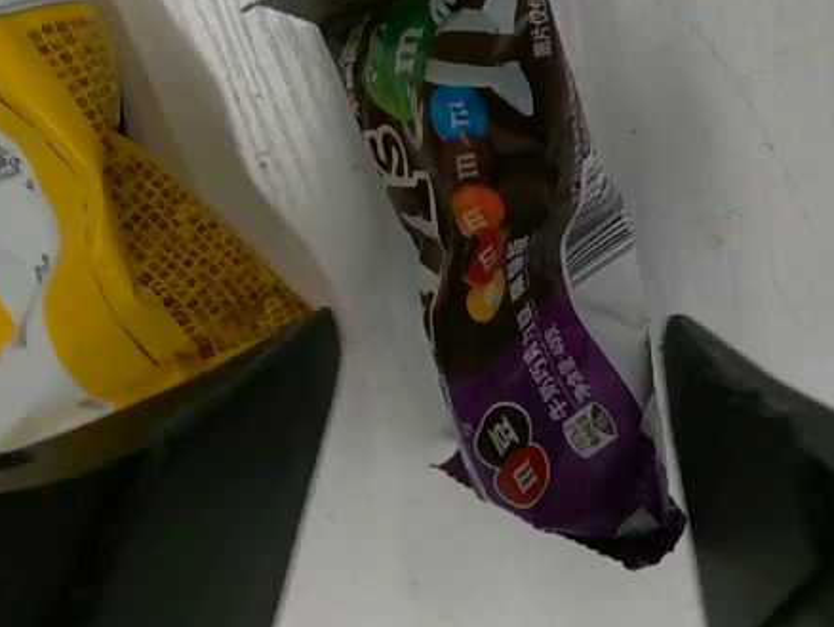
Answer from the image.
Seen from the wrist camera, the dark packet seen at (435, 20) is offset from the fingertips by 0.007m left.
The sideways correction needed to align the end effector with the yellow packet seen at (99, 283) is 0.063m left.
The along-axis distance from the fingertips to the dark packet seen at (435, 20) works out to 0.010m.
